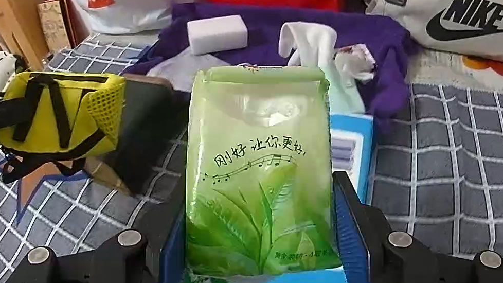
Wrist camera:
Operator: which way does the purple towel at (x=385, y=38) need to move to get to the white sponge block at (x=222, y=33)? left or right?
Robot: left
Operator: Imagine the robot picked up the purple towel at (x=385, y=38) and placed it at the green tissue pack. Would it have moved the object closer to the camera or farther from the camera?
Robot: closer
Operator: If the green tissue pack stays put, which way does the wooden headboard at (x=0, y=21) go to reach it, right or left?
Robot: right
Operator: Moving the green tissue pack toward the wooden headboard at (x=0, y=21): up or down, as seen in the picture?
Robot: up
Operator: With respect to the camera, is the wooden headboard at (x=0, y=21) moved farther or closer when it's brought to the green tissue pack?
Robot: closer
